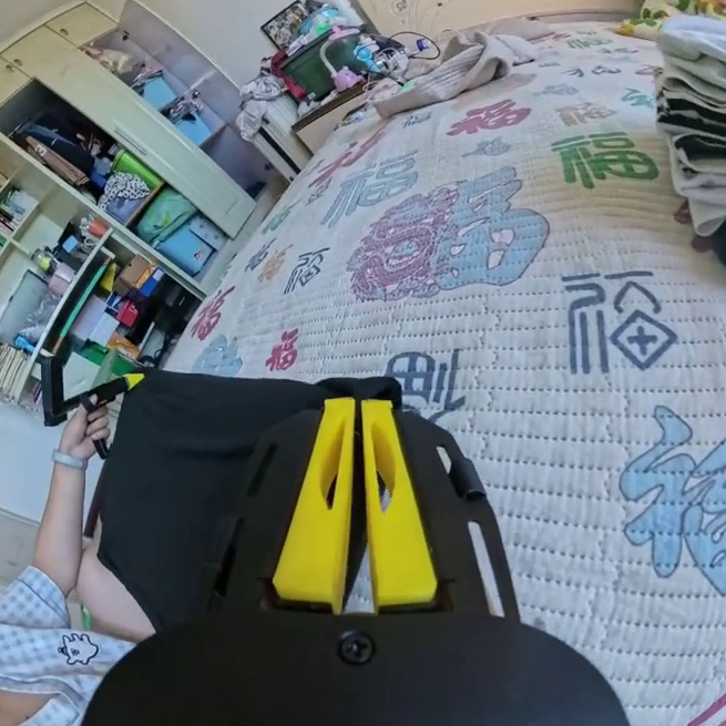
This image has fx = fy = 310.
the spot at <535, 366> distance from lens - 162 millimetres
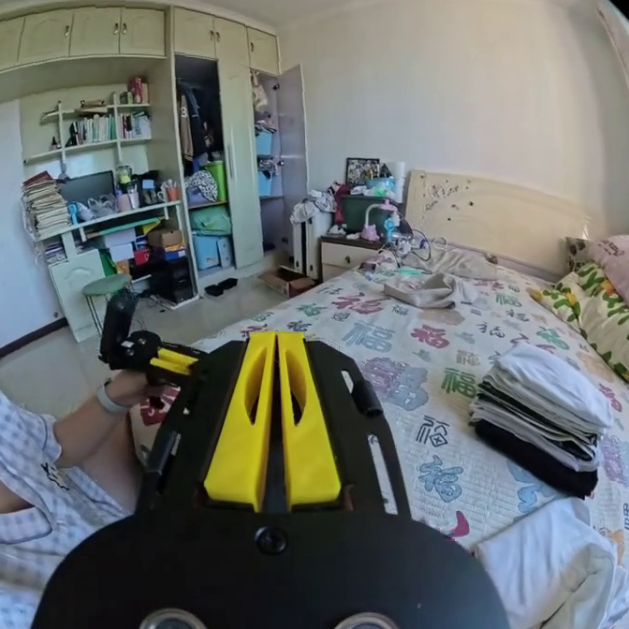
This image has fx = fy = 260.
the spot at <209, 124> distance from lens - 1991 millimetres
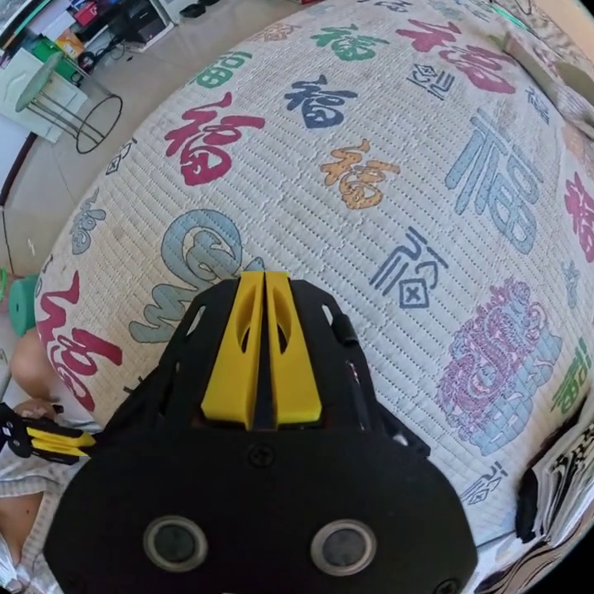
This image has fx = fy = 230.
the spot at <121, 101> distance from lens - 711 millimetres
